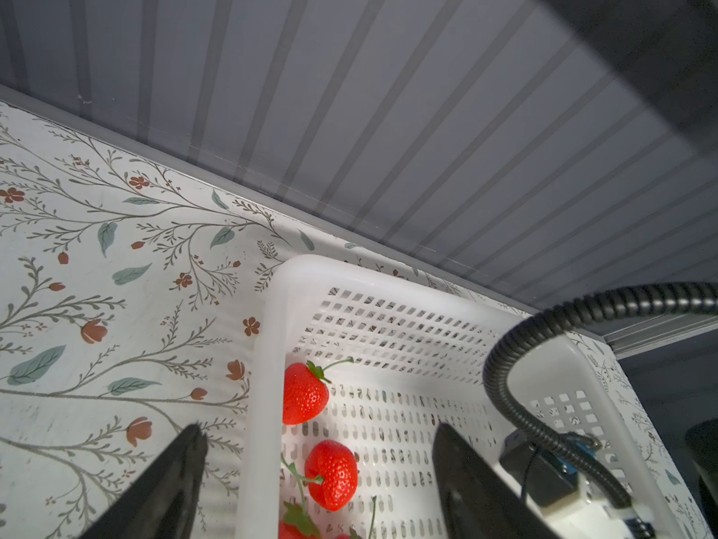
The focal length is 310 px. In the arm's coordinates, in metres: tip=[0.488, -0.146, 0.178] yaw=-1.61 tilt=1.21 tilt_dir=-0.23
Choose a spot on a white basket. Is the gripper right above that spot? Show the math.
White basket: pixel (419, 336)
Spot straight below the gripper: (259, 468)
Error right in the picture ≈ 0.147 m
Error up in the picture ≈ 0.109 m
Picture right, in the arm's axes = (cos(yaw), sin(yaw)) = (cos(-1.61), sin(-1.61)) = (-0.039, -0.999)
Picture up, in the arm's axes = (-sin(yaw), cos(yaw)) = (0.999, -0.039)
Move = error right · picture right + error up · picture up = 0.147 · (-0.039, -0.999) + 0.109 · (0.999, -0.039) = (0.103, -0.151) m
Goal = tip + move = (0.488, -0.146) + (0.103, -0.151) = (0.591, -0.297) m
Distance to move = √(0.103² + (-0.151)²) = 0.183 m
Lined up (within 0.02 m)? 0.183 ≥ 0.02, so no
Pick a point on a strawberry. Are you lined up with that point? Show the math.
Strawberry: pixel (330, 461)
Spot straight below the gripper: (259, 468)
Error right in the picture ≈ 0.071 m
Error up in the picture ≈ 0.017 m
Picture right, in the arm's axes = (cos(yaw), sin(yaw)) = (cos(-1.61), sin(-1.61)) = (-0.039, -0.999)
Picture up, in the arm's axes = (-sin(yaw), cos(yaw)) = (0.999, -0.039)
Move = error right · picture right + error up · picture up = 0.071 · (-0.039, -0.999) + 0.017 · (0.999, -0.039) = (0.014, -0.072) m
Goal = tip + move = (0.488, -0.146) + (0.014, -0.072) = (0.502, -0.218) m
Distance to move = √(0.014² + (-0.072)²) = 0.073 m
Lined up (within 0.02 m)? 0.073 ≥ 0.02, so no
